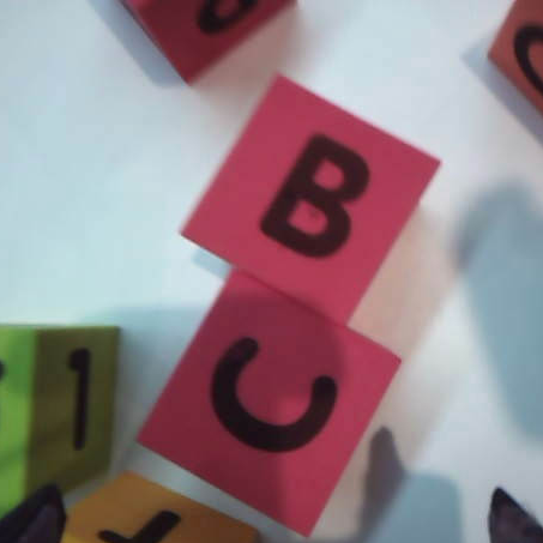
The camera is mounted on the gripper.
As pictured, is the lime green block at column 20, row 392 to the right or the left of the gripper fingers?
Left.

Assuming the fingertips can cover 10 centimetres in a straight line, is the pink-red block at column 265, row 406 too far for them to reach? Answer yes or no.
No.

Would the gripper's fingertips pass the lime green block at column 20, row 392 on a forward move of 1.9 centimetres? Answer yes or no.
No.

